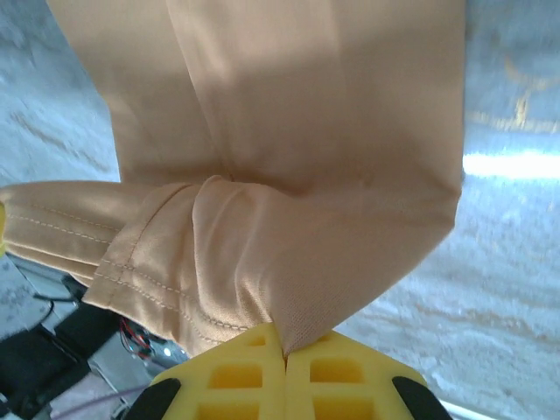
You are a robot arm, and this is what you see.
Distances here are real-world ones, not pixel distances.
point-to-point distance point [337, 270]–point [393, 132] ... 2.9 inches
deeper object, point [408, 214] vs point [444, 39] ... Point [408, 214]
point [68, 220] ↔ point [444, 39] distance ... 6.5 inches
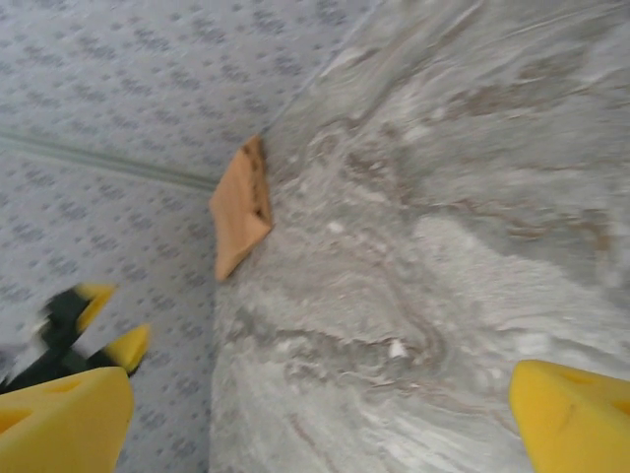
point-to-point distance point [272, 76]–point [242, 108] ... 4.1 inches
deeper object, point [326, 229] vs point [372, 325] ... Point [326, 229]
point [316, 293] ↔ point [47, 352] distance ... 12.6 inches
